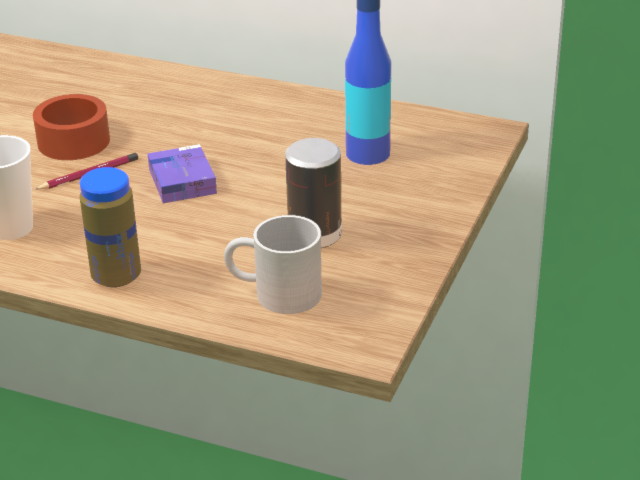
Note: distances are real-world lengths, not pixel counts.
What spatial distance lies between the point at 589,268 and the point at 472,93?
121.2 centimetres

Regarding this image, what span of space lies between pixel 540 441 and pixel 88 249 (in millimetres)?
1354

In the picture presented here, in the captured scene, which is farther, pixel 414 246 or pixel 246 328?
pixel 414 246

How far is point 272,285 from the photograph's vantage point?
150.6 centimetres

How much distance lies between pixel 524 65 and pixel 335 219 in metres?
0.493

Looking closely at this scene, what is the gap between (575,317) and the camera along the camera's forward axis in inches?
116.77

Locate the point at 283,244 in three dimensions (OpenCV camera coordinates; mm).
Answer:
(-42, 5, 1557)

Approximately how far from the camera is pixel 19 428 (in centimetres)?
270.1

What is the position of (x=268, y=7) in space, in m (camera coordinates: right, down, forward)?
(-0.079, -0.357, 2.059)

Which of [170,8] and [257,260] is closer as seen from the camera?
[257,260]

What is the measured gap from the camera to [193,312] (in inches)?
60.24

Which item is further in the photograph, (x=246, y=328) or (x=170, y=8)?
(x=170, y=8)

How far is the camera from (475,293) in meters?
2.209

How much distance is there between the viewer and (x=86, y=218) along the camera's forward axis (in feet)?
4.990

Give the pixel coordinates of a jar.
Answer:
[110, 227]

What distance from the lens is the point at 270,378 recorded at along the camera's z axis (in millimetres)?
2495

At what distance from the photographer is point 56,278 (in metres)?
1.589

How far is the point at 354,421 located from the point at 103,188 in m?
1.094
